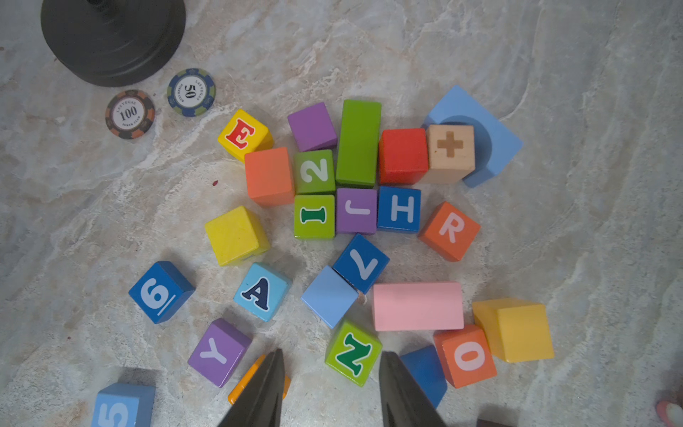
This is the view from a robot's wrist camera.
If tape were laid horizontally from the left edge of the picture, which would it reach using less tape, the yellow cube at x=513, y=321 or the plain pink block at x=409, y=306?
The plain pink block
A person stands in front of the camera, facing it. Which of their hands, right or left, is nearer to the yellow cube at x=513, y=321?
Left
